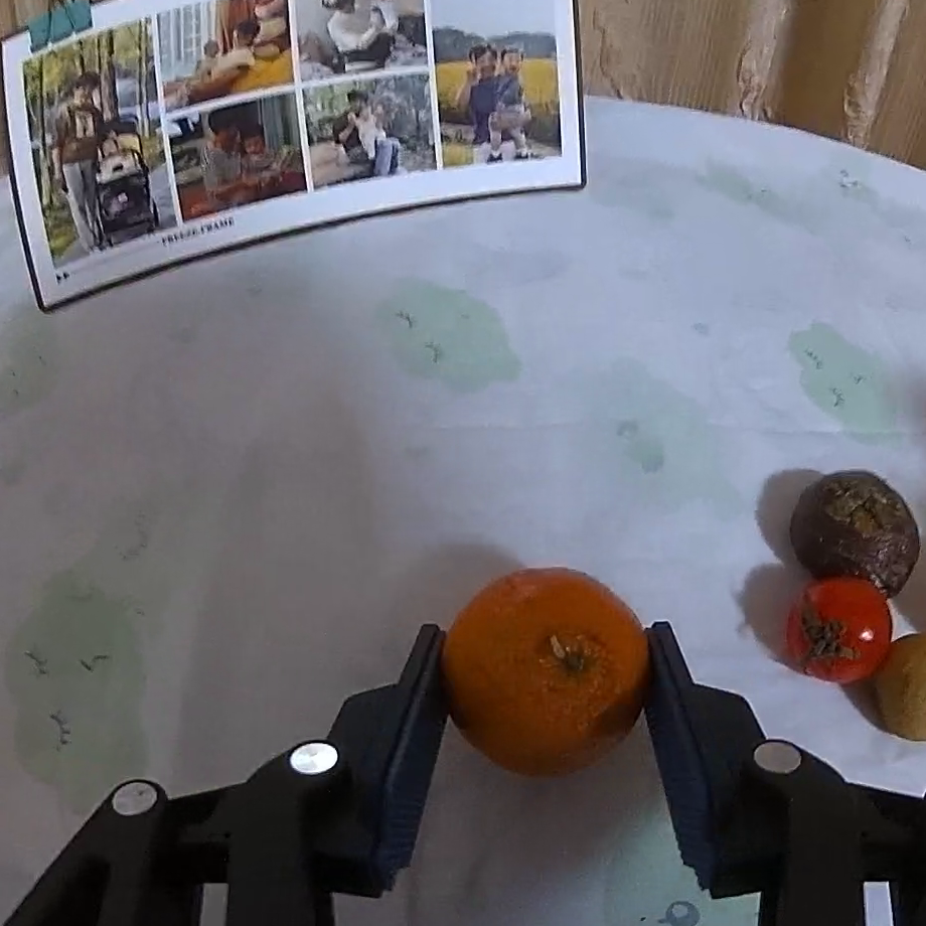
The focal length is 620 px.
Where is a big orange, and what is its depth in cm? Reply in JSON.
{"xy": [548, 684], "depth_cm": 9.6}
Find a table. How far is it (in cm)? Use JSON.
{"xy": [311, 463], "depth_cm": 17.1}
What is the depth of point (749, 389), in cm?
21.1
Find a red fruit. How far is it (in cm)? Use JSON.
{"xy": [841, 629], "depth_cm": 12.7}
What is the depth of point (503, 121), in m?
0.278
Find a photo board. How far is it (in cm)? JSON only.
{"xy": [296, 121], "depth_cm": 23.5}
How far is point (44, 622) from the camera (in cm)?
12.6
